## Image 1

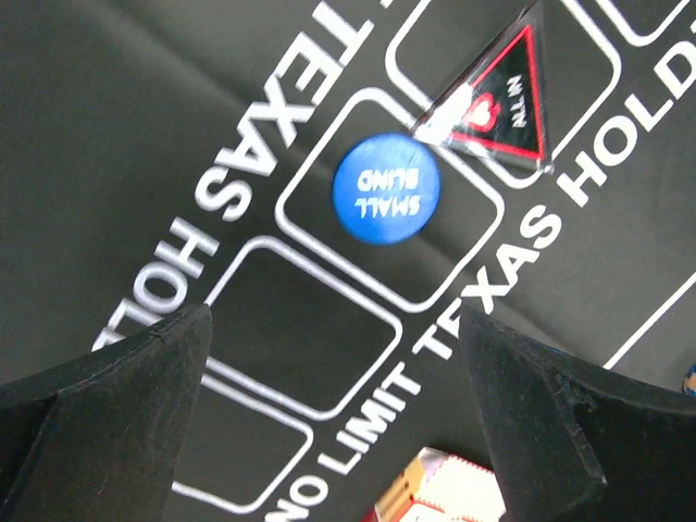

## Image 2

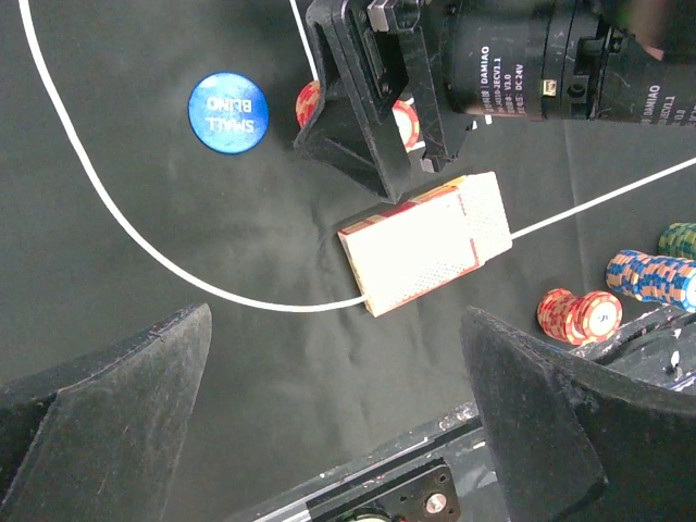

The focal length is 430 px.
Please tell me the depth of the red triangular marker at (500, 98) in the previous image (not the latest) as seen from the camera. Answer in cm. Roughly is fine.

18 centimeters

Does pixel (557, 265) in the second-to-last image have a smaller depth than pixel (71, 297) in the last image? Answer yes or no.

Yes

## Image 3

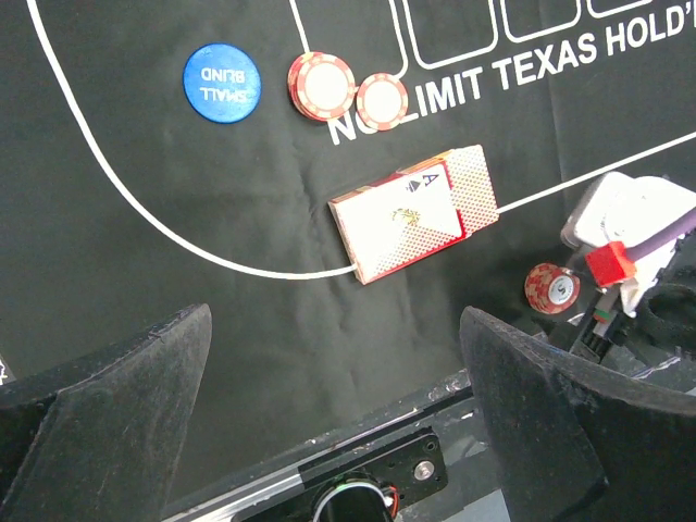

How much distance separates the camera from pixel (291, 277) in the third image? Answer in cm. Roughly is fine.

33 centimeters

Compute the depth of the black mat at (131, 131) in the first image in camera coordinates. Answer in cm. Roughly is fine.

17 centimeters

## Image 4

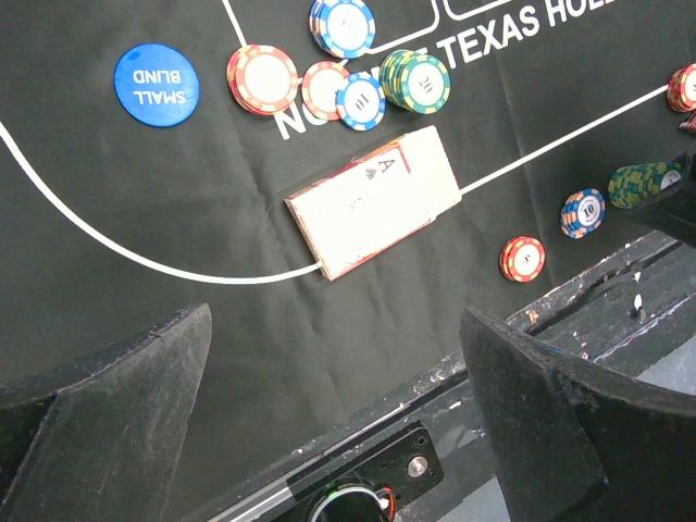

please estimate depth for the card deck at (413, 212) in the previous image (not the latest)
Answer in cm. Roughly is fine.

32 centimeters

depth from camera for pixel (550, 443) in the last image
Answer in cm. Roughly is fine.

9 centimeters

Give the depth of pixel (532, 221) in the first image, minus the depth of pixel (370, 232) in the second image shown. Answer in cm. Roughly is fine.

-8 centimeters

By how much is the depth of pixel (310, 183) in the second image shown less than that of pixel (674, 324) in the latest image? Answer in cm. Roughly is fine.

19 centimeters

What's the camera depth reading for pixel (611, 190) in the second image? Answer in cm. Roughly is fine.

37 centimeters

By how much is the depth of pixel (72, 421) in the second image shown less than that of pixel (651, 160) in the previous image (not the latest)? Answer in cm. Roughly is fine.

32 centimeters

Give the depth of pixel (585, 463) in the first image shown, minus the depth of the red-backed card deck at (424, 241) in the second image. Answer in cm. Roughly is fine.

-23 centimeters

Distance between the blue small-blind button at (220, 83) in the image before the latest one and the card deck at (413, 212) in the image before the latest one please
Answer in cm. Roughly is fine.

16 centimeters

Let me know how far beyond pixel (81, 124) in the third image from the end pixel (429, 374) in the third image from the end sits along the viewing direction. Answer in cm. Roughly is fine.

11 centimeters

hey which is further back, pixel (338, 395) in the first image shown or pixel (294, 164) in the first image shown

Pixel (338, 395) in the first image shown

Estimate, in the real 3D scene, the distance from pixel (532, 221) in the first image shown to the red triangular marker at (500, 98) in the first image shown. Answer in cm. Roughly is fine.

6 centimeters

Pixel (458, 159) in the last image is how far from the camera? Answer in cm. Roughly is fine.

35 centimeters

